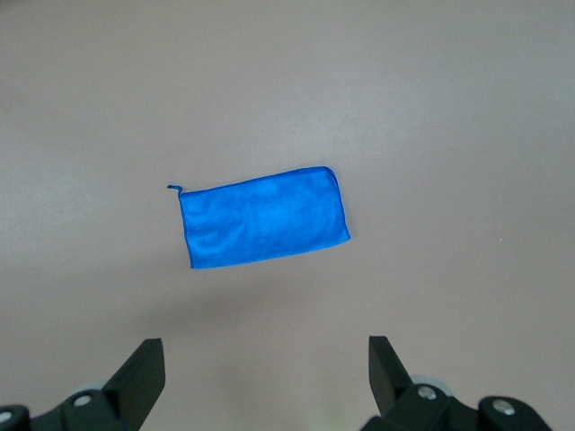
Compute the depth of point x=210, y=364 in camera coordinates.
A) 67cm
B) 109cm
A) 67cm
How distant is point x=157, y=208 from the towel at pixel x=265, y=224?
A) 97cm
B) 44cm
C) 20cm
C) 20cm
Find the distance between the towel at pixel x=265, y=224 and the camera.
A) 126cm
B) 65cm
B) 65cm
Point x=117, y=376 — depth?
A) 8cm
B) 12cm
C) 18cm
D) 28cm
B) 12cm
